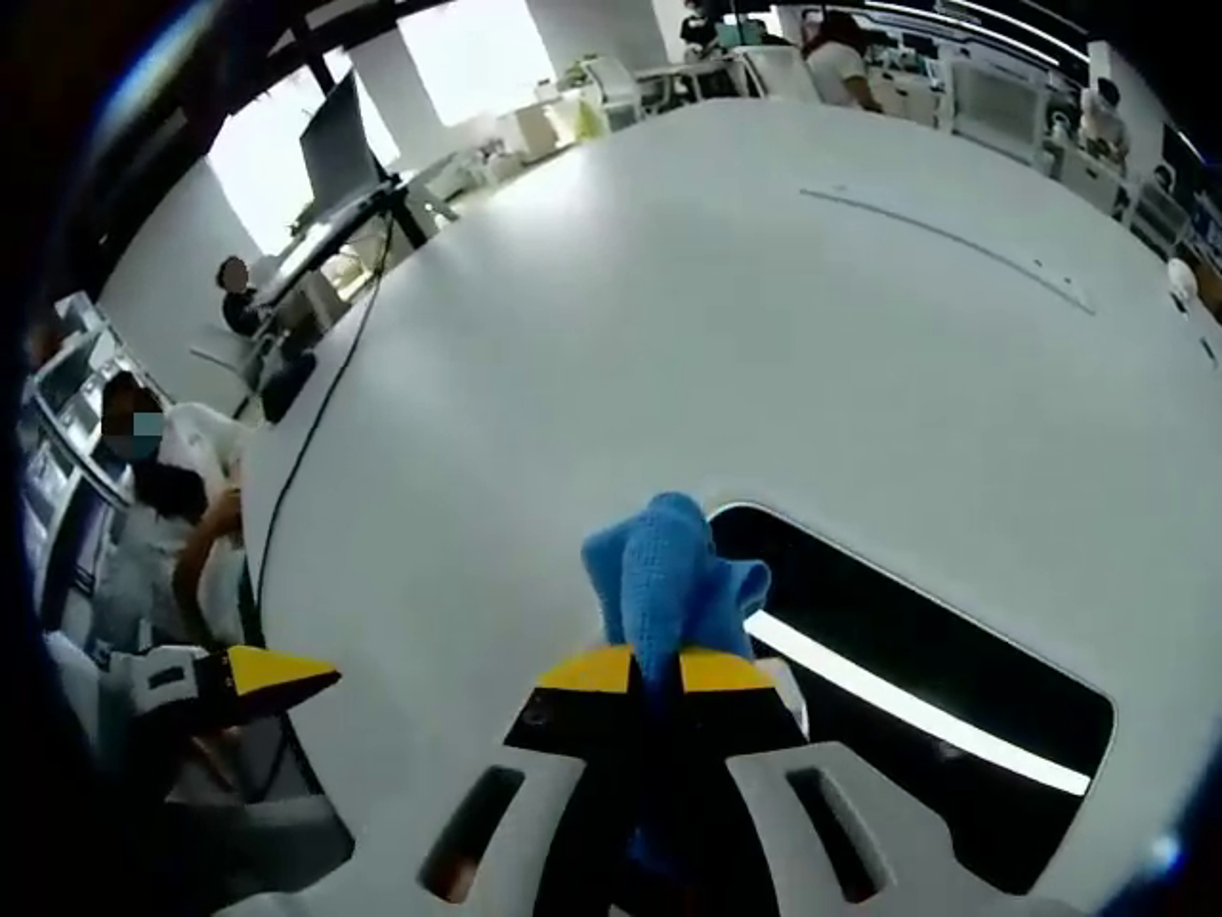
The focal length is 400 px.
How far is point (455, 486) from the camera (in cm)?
19.9
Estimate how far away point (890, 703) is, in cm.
9.8
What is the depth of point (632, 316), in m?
0.232
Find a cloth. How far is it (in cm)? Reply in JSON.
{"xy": [673, 597], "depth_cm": 10.5}
